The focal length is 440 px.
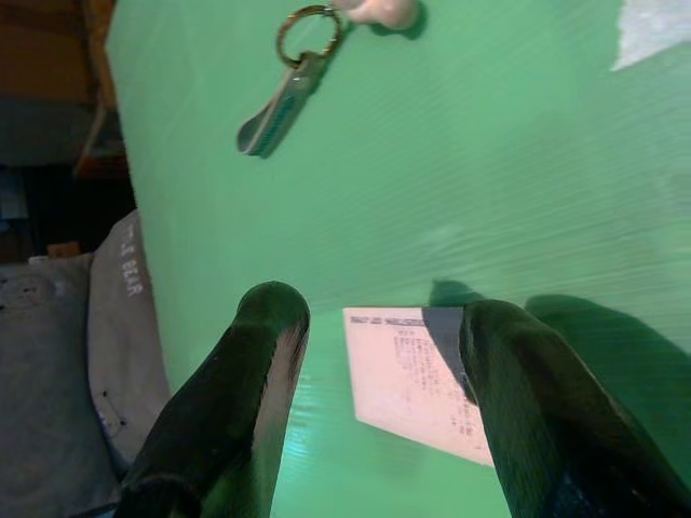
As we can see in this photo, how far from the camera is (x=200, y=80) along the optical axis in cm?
28.7

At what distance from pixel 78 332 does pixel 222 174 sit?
0.561 meters

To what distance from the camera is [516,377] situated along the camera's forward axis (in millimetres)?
73

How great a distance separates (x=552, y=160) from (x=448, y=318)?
60mm

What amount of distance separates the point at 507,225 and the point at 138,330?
64.3cm

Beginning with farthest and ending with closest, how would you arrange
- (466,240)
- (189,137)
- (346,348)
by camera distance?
1. (189,137)
2. (346,348)
3. (466,240)

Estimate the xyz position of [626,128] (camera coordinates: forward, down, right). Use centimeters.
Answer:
(10.3, -3.0, 6.5)

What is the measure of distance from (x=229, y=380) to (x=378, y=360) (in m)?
0.117

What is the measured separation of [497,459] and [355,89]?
14.0 centimetres

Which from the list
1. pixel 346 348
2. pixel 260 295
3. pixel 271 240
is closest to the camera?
pixel 260 295

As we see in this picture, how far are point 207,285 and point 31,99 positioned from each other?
2.430 ft

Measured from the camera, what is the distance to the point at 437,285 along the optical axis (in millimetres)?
153

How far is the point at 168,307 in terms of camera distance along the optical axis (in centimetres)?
40.3

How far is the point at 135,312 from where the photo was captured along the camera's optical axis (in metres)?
0.660

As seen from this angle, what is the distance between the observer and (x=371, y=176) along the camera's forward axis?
17.4cm

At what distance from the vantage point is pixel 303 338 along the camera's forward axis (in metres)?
0.104

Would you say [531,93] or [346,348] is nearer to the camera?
[531,93]

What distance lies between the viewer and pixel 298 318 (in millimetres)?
94

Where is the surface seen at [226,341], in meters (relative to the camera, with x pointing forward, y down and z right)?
(0.077, 0.015, -0.021)

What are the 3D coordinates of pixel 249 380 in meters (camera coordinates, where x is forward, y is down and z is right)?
(0.068, 0.019, -0.015)

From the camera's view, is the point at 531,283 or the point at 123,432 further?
the point at 123,432

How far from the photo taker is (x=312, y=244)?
0.211m
